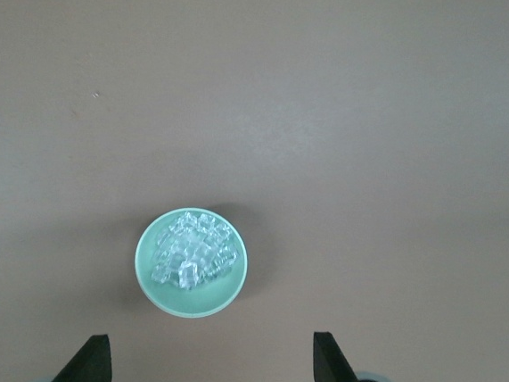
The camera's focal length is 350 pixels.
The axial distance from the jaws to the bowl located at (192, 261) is 272 mm.
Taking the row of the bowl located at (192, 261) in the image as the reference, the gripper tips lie below it.
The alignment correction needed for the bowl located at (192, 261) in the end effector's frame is 40 mm left and 33 mm down.
